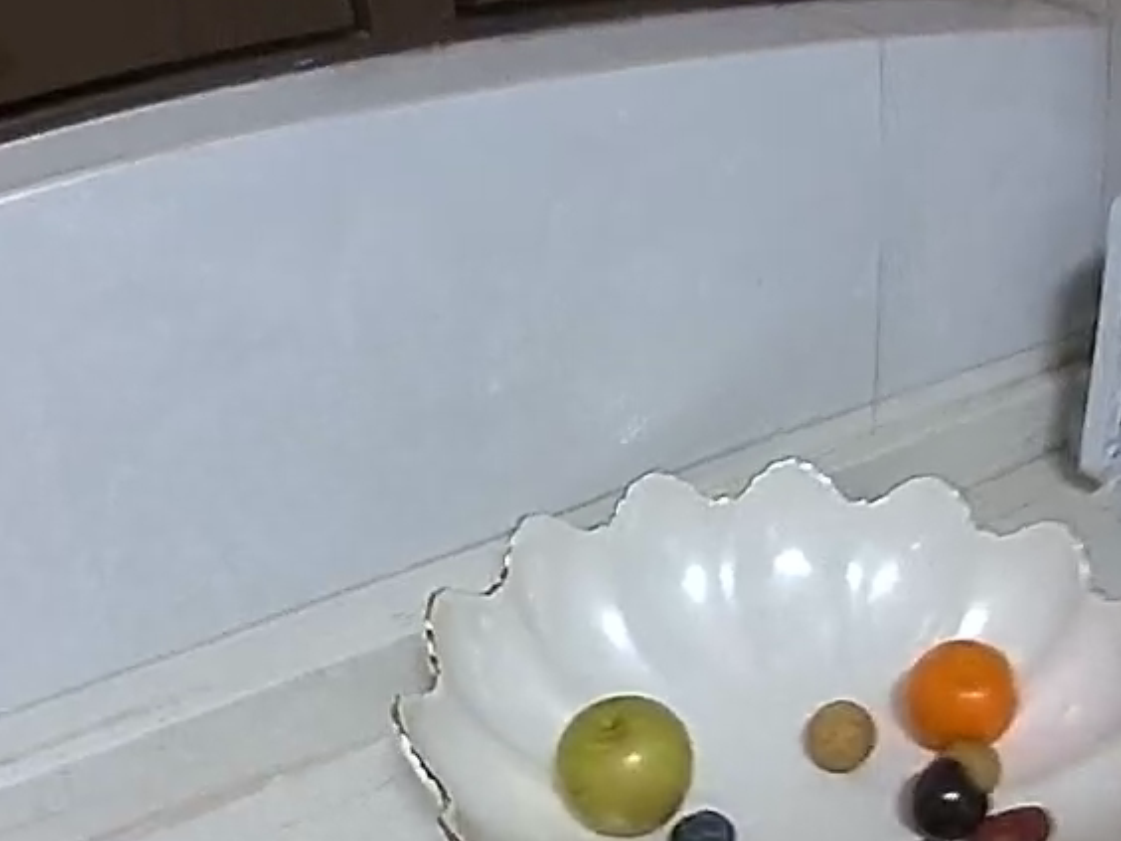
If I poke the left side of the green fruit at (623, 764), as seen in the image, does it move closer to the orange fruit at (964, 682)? yes
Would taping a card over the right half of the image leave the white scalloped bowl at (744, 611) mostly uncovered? no
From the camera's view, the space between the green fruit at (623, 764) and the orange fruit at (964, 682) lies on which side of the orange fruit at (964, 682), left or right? left
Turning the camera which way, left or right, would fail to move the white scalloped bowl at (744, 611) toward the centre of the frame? left
